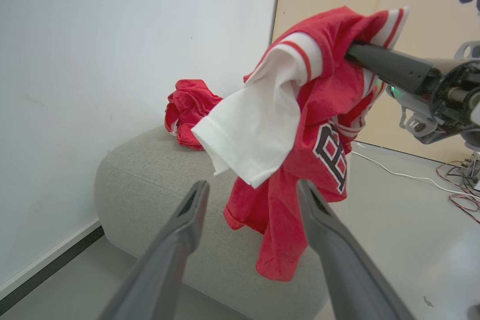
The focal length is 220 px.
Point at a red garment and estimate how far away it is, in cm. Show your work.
Pixel: (192, 100)
Opposite edges: (178, 141), (202, 80)
Size in the image = √((202 - 178)² + (141 - 80)²) = 66 px
Real size ≈ 14.1 cm
Depth = focal length × real size / size in the image = 220 × 14.1 / 66 = 47.0 cm
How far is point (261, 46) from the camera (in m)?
1.39
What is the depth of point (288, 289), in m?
0.36
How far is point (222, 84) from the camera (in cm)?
108.5
